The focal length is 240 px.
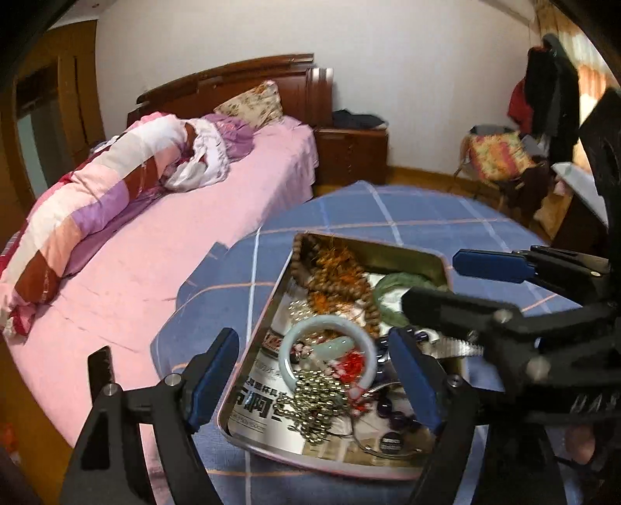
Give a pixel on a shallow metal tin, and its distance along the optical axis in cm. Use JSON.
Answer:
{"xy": [443, 267], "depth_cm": 21.1}

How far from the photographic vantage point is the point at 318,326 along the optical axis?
0.183m

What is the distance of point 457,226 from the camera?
12.75 inches

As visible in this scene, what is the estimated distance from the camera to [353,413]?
0.143m

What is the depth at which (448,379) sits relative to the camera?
0.234ft

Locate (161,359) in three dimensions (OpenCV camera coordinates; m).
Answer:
(-0.194, 0.117, 0.246)

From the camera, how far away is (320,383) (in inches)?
5.70

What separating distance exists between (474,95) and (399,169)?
109.9 cm

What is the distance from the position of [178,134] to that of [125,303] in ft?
2.393

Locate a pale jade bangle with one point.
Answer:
(295, 334)

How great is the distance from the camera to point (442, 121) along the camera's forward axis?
1.578 m

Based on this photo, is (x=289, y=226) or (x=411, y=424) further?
(x=289, y=226)

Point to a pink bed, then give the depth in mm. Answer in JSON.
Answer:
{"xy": [163, 249], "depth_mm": 533}

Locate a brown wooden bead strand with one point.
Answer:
[338,280]

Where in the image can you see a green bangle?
(392,288)

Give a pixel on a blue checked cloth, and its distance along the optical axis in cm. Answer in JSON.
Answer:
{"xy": [388, 210], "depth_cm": 34.5}

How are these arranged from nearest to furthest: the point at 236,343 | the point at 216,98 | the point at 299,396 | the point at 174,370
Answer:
the point at 236,343, the point at 299,396, the point at 174,370, the point at 216,98

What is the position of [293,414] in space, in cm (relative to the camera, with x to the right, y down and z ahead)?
(-1.4, 10.4, 14.7)

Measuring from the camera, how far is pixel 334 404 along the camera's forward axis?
0.136 m

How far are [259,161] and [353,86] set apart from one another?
4.098ft

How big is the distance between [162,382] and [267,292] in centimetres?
16.5

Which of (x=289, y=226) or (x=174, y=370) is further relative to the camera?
(x=289, y=226)

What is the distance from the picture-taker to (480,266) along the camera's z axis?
13.1cm
